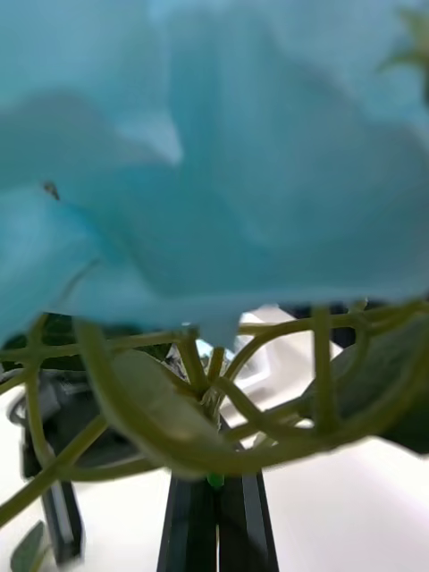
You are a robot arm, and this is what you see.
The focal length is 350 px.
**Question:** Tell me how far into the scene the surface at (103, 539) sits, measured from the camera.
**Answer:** 446 mm

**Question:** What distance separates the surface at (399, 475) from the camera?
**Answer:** 443 mm

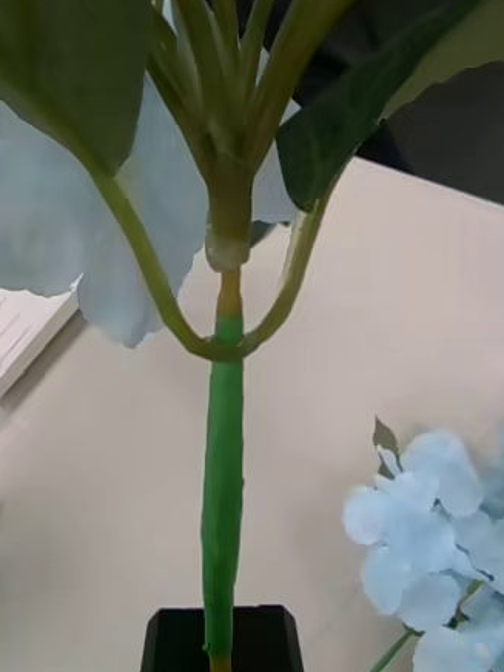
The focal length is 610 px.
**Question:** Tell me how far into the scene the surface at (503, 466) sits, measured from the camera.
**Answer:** 376 mm

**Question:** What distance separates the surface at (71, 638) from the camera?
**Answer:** 522 mm

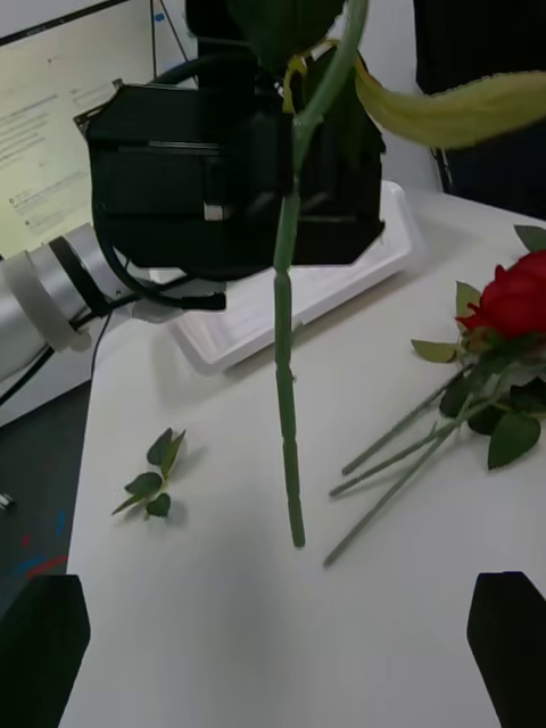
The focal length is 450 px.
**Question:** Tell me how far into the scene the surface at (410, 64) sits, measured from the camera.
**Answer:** 2062 mm

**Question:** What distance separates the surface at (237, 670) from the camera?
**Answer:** 329 mm

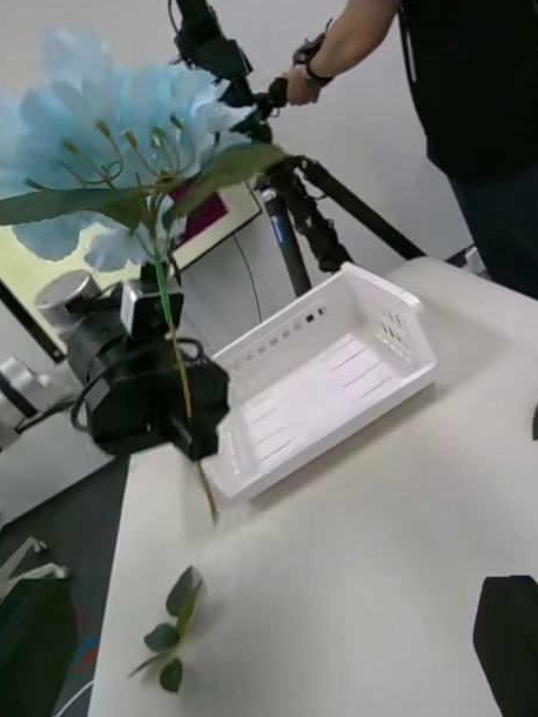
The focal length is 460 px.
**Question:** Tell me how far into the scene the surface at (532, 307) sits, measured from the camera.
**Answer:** 634 mm

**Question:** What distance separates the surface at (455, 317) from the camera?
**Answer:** 710 mm

